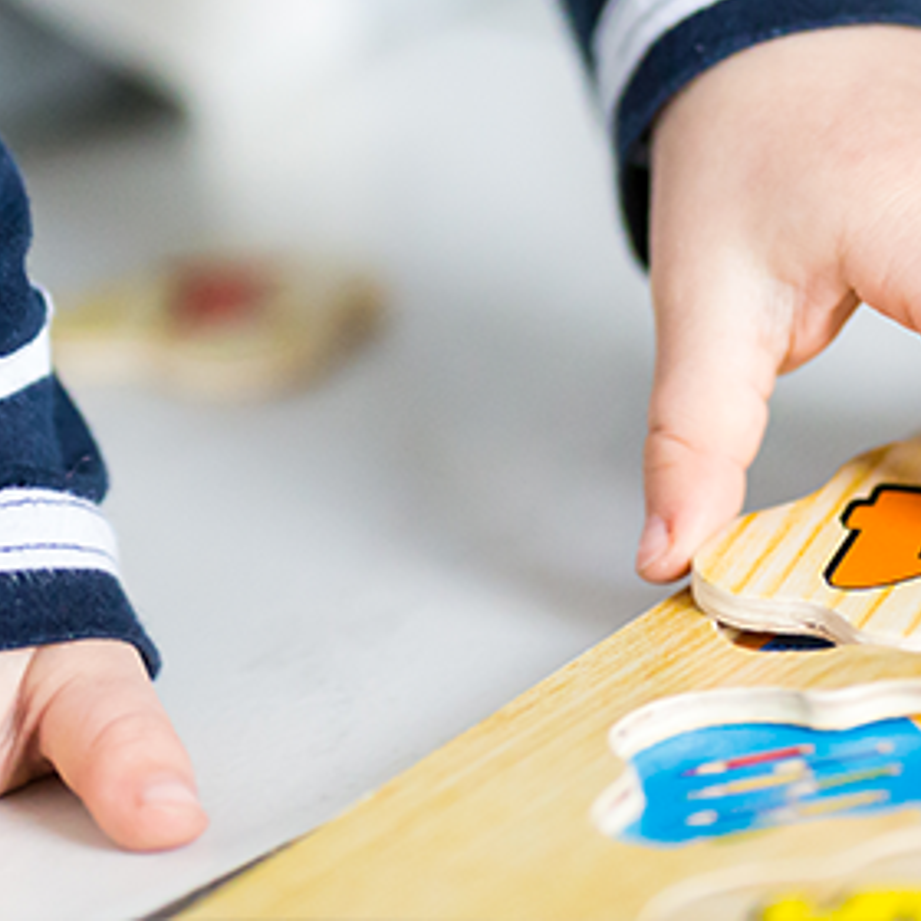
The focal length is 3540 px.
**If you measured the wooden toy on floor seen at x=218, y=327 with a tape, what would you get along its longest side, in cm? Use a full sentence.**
The longest visible dimension of the wooden toy on floor seen at x=218, y=327 is 5.7 cm.

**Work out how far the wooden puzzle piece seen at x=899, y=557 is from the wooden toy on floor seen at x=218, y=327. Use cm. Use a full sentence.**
A straight line from the wooden puzzle piece seen at x=899, y=557 to the wooden toy on floor seen at x=218, y=327 would be 18.0 cm long.

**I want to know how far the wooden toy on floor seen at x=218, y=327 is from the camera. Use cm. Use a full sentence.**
From the lens, the wooden toy on floor seen at x=218, y=327 is about 61.1 cm away.

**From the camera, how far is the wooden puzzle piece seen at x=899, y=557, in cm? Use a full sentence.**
The estimated depth of the wooden puzzle piece seen at x=899, y=557 from the camera is 46.3 cm.

